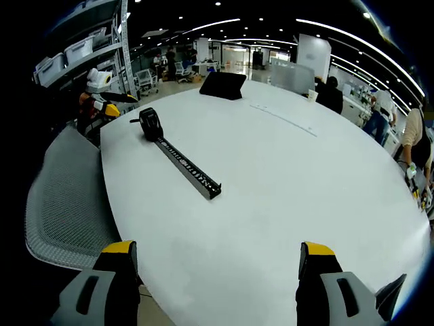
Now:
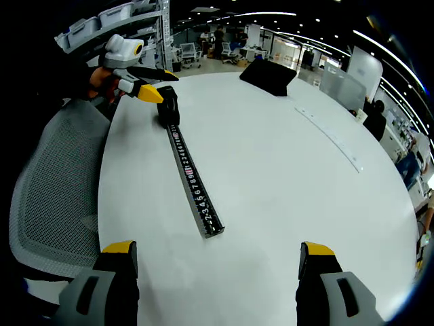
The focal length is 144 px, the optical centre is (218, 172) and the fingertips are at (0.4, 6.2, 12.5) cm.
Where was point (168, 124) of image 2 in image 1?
[155, 138]
